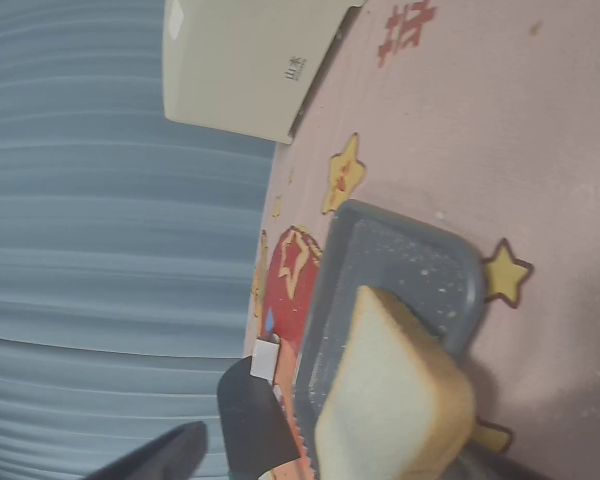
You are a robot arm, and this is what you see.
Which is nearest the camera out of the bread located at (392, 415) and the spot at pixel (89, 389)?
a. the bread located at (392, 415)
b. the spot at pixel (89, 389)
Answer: a
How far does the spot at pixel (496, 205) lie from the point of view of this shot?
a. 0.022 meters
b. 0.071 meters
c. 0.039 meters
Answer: b
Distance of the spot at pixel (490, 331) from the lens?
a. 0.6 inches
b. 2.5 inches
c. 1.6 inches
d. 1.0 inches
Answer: b
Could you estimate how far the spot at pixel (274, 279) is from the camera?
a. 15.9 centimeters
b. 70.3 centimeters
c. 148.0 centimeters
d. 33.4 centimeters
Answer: d
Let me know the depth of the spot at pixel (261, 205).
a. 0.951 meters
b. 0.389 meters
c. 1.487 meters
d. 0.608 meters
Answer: a
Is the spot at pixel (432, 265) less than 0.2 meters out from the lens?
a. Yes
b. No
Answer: a
